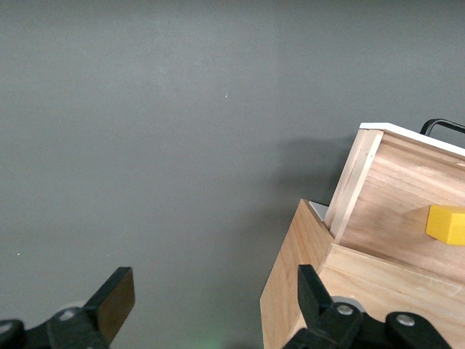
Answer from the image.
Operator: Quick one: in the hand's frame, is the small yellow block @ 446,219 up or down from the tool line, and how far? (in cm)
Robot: 2.5 cm down.
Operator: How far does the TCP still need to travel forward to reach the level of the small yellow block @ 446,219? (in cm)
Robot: 25.9 cm.
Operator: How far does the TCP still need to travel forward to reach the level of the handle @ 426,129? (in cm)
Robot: 24.8 cm.
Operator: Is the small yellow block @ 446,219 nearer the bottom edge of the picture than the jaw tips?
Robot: No.
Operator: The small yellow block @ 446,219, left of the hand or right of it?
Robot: Right.
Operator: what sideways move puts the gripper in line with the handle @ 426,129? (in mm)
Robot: 286 mm right.
